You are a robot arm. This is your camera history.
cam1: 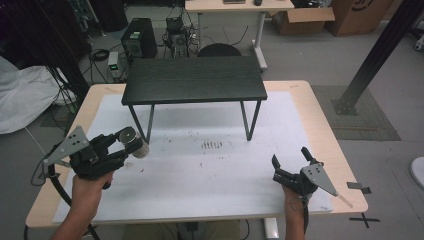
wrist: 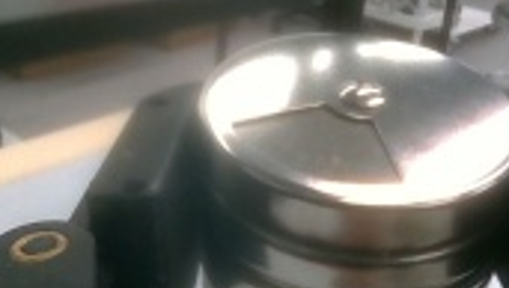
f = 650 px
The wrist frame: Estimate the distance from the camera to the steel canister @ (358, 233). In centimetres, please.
Its depth is about 6.9 cm.

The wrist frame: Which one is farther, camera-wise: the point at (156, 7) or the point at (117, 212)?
The point at (156, 7), I'd say.

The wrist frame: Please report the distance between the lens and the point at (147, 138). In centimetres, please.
8.3 cm from the camera.

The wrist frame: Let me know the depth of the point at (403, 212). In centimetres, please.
6.8 cm from the camera.

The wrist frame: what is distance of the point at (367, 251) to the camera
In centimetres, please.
About 7.0 cm.

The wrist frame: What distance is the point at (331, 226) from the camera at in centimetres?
Its depth is about 6.9 cm.

